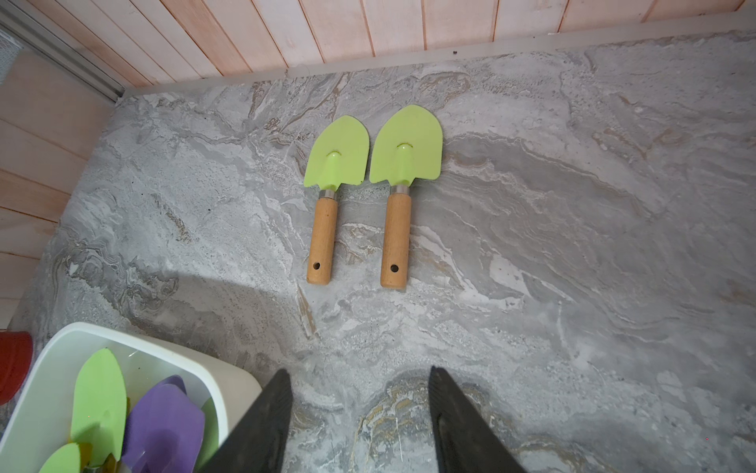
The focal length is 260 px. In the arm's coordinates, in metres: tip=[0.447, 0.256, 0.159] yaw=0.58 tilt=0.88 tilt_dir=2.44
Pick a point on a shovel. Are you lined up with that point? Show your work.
Shovel: pixel (408, 145)
Where the gripper would land, going straight down: (418, 360)
Gap right in the picture ≈ 0.004 m
Gap up in the picture ≈ 0.184 m
Picture right, in the arm's axes = (cos(yaw), sin(yaw)) = (cos(0.58), sin(0.58)) = (0.836, 0.548)
Picture up, in the arm's axes = (-sin(yaw), cos(yaw)) = (-0.548, 0.836)
Move = gap right × picture right + gap up × picture up = 0.004 × (0.836, 0.548) + 0.184 × (-0.548, 0.836) = (-0.097, 0.156) m
New position = tip + move = (0.447, 0.256) + (-0.097, 0.156) = (0.350, 0.412) m
Distance to move = √((-0.097)² + 0.156²) = 0.184 m
Lined up (within 0.02 m)? 0.184 ≥ 0.02, so no
